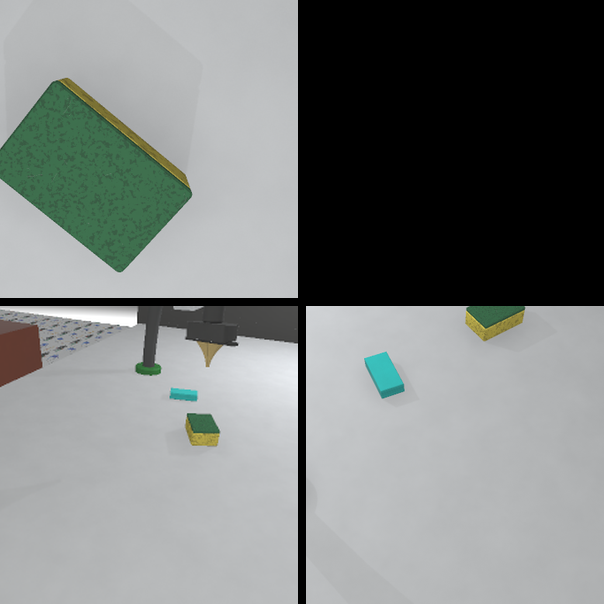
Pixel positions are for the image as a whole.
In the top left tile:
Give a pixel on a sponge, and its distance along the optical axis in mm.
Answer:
(91, 174), 233 mm

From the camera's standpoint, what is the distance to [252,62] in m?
0.260

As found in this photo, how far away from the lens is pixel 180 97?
10.35 inches

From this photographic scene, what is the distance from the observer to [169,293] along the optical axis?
286 millimetres

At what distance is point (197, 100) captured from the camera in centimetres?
26.3

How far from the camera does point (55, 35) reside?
0.837ft

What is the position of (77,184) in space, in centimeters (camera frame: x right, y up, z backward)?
(-3.6, -1.8, -23.4)

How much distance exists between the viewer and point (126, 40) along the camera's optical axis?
0.256 m

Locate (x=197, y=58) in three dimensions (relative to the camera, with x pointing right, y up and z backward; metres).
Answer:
(0.026, 0.049, -0.259)

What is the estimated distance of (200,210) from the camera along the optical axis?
0.275 metres

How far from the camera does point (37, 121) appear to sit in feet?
0.747
